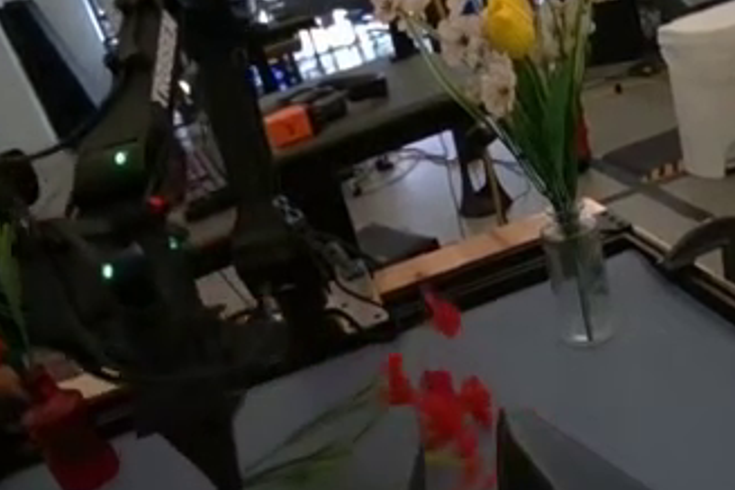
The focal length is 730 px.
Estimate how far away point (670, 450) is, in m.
0.54
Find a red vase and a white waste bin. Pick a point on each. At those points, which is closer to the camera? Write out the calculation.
Red vase: at (82, 457), depth ≈ 69.7 cm
White waste bin: at (720, 41), depth ≈ 273.3 cm
Comparison: 69.7 < 273.3
Closer: red vase
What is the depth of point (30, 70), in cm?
542.1
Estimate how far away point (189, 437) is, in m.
0.53
